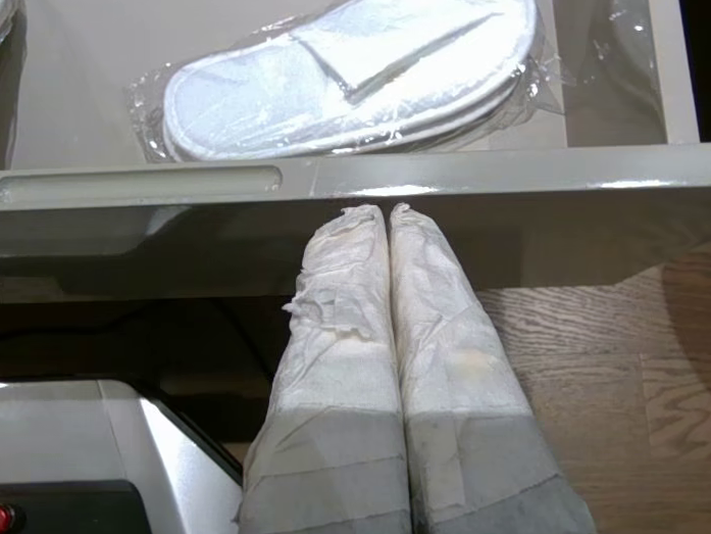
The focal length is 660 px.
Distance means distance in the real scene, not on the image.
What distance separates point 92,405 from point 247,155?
293mm

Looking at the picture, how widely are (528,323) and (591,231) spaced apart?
0.535m

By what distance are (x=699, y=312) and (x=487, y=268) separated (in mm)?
575

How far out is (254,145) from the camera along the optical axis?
0.442 m

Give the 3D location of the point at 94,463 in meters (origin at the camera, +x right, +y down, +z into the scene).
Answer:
(-0.231, 0.173, 0.569)

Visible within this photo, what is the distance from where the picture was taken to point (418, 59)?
44.3cm

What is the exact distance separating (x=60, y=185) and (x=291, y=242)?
0.105 m

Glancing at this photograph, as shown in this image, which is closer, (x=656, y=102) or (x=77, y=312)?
(x=656, y=102)

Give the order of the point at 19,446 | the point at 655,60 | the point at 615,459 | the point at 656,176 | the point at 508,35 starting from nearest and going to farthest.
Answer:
1. the point at 656,176
2. the point at 655,60
3. the point at 508,35
4. the point at 19,446
5. the point at 615,459

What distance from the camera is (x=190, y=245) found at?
1.026 feet

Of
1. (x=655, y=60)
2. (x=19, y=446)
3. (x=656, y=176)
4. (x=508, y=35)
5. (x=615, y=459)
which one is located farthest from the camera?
(x=615, y=459)

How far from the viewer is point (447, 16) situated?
44.7cm

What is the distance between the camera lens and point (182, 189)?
264 mm

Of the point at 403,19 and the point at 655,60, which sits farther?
the point at 403,19

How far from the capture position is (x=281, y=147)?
0.443 metres

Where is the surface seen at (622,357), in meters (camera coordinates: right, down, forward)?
(0.325, 0.111, 0.813)

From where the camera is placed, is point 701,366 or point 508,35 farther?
point 701,366

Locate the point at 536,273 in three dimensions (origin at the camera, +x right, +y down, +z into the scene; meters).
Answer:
(0.103, 0.004, 0.381)

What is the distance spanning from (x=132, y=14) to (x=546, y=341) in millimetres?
593

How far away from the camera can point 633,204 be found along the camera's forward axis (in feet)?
0.910

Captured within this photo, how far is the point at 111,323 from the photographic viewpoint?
848 mm

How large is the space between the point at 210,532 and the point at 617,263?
409 millimetres

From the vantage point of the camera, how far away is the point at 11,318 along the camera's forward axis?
2.831ft
